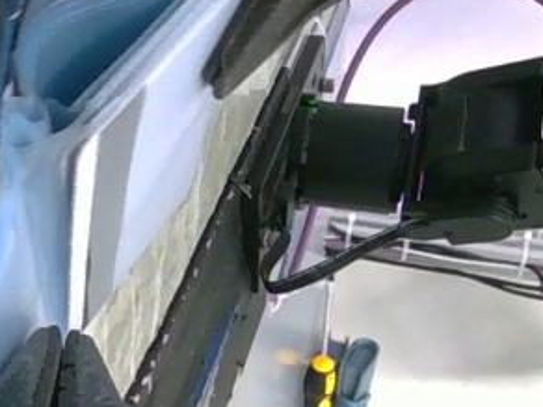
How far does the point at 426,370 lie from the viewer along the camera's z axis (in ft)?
3.927

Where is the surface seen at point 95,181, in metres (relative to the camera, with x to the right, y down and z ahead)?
(-0.030, -0.004, 0.136)

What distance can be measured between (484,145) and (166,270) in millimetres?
212

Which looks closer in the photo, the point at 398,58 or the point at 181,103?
the point at 181,103

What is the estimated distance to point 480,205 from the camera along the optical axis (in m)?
0.441

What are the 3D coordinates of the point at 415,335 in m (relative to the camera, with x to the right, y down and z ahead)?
(0.193, 0.185, 1.171)

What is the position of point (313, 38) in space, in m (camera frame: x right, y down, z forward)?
(0.024, -0.109, 0.555)

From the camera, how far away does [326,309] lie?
0.920m

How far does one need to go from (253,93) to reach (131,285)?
0.176 metres

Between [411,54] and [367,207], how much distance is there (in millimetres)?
309

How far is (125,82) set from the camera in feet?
0.429

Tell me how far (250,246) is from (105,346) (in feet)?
0.609

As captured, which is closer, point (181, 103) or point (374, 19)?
point (181, 103)

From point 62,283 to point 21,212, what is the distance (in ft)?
0.061

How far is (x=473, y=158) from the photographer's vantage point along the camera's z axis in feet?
1.439

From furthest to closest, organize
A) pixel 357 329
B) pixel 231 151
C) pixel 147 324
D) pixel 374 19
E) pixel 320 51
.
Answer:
1. pixel 357 329
2. pixel 374 19
3. pixel 320 51
4. pixel 231 151
5. pixel 147 324

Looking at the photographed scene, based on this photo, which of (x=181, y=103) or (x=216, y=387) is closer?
(x=181, y=103)

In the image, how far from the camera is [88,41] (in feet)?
0.449

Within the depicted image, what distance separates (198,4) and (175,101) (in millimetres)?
19

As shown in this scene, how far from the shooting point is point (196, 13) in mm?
143

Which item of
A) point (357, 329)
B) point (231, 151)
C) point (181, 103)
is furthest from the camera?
point (357, 329)

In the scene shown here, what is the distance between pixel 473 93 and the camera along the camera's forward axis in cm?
45.6

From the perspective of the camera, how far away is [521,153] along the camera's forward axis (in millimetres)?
428
